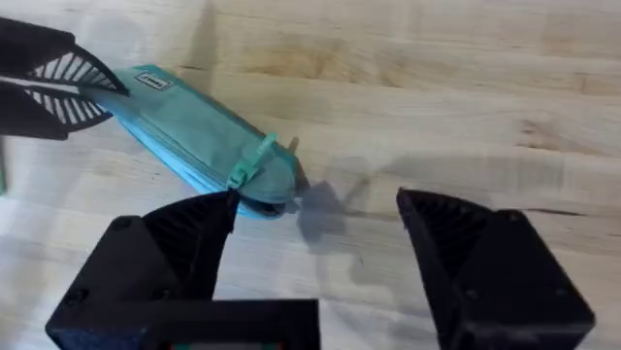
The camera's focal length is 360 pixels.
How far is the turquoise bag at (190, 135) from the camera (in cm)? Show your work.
Actual size ≈ 18.3 cm
Edge pixels: (119, 94), (293, 196)
Apparent size = sqrt((293 - 119)^2 + (196 - 94)^2) = 202 px
Depth = focal length * actual size / apparent size = 360 * 18.3 / 202 = 32.6 cm
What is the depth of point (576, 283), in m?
0.332
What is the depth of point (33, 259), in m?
0.429
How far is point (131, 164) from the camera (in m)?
0.412
